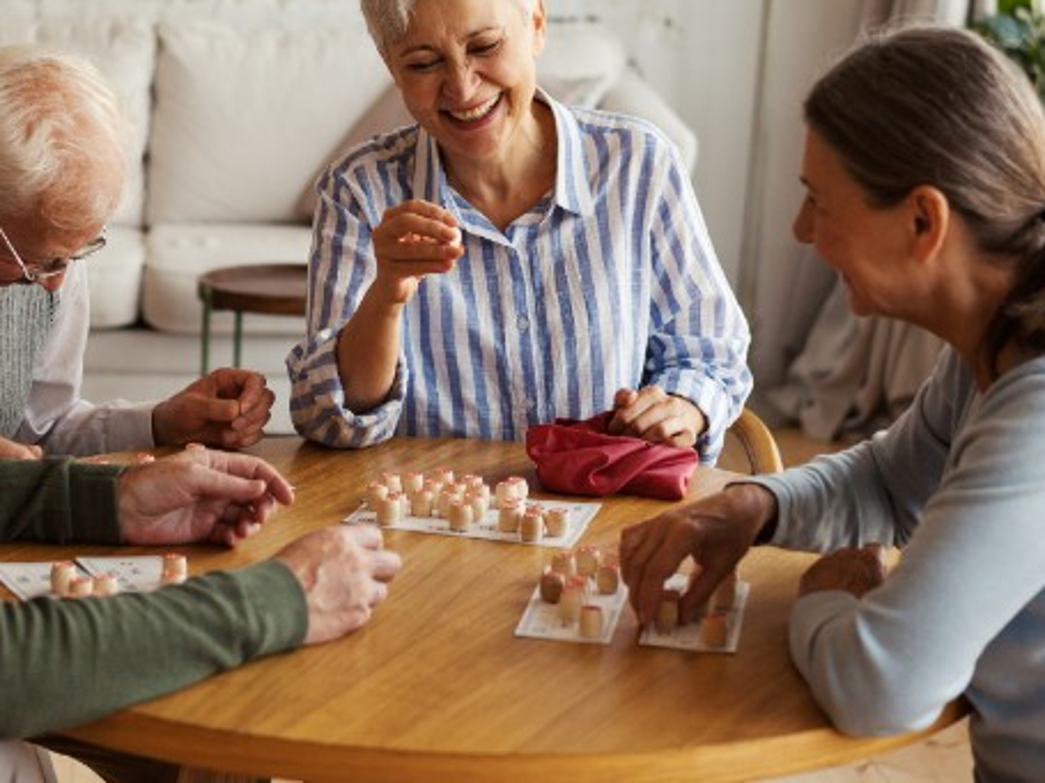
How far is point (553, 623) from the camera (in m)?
1.95
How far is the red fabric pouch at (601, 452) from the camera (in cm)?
236.1
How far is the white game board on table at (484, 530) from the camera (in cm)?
224.0
